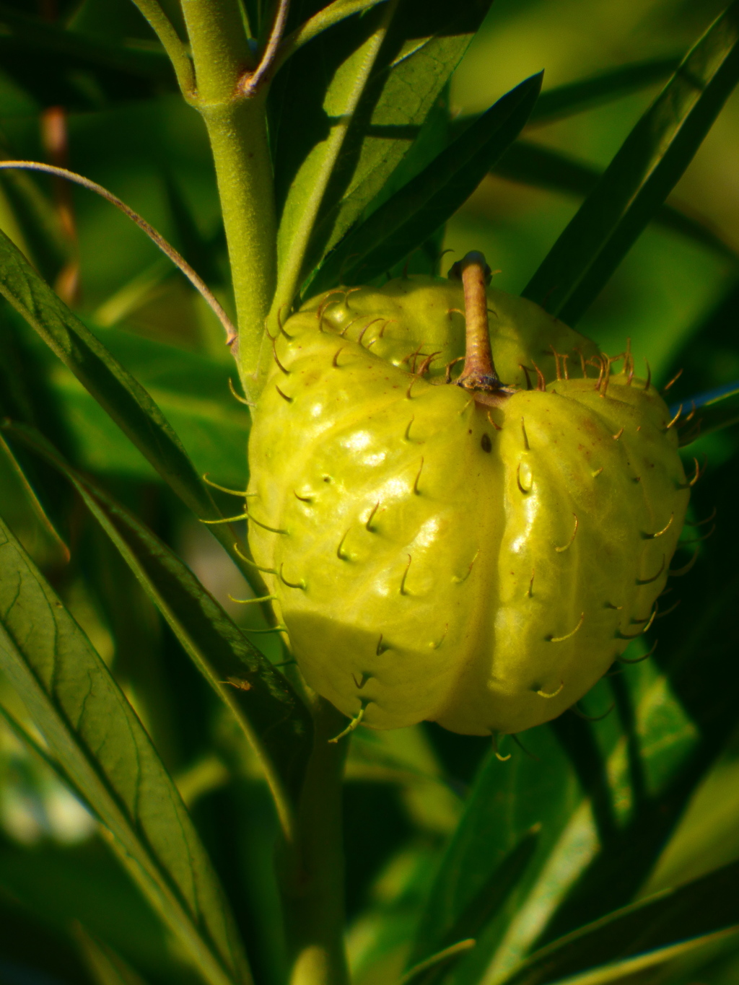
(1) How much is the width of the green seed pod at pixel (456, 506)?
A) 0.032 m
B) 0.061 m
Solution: B
